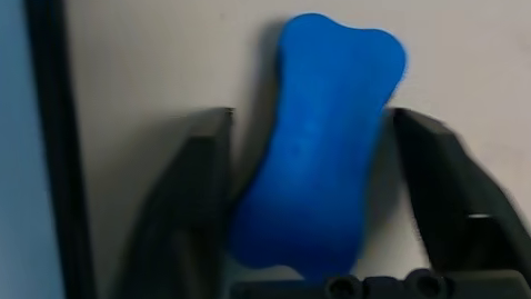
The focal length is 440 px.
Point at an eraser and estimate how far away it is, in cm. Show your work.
Pixel: (317, 145)
Endpoints: (285, 266), (346, 26)
Size in the image = √((346 - 285)² + (266 - 26)²) = 248 px
True size ≈ 7.1 cm
Depth = focal length × true size / size in the image = 440 × 7.1 / 248 = 12.6 cm
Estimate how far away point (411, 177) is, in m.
0.125
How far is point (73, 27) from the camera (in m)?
0.146
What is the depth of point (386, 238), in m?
0.163
